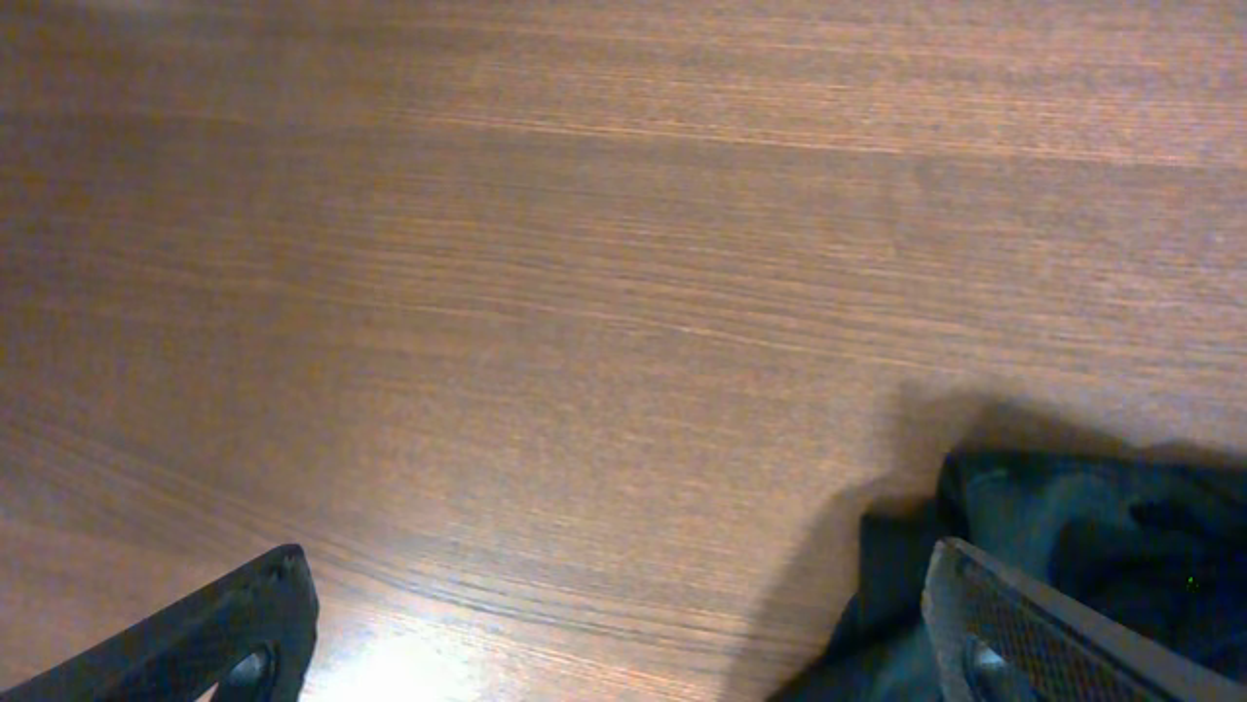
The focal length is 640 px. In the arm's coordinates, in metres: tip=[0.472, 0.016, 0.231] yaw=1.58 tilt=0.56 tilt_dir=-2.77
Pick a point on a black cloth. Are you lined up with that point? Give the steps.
Black cloth: pixel (1123, 529)
Where the gripper would land: (721, 447)
Offset right in the image: about 0.179 m
Offset up in the image: about -0.031 m
Image right, in the arm's axes = (cos(yaw), sin(yaw)) = (cos(1.58), sin(1.58)) = (-0.009, 1.000)
Image up, in the arm's axes = (-sin(yaw), cos(yaw)) = (-1.000, -0.009)
Move = offset right * image right + offset up * image up = 0.179 * (-0.009, 1.000) + (-0.031) * (-1.000, -0.009) = (0.029, 0.179) m
New position = tip + move = (0.472, 0.016) + (0.029, 0.179) = (0.501, 0.195) m
Distance to move = sqrt(0.029^2 + 0.179^2) = 0.181 m
Lined up (within 0.02 m)? 0.181 >= 0.02, so no
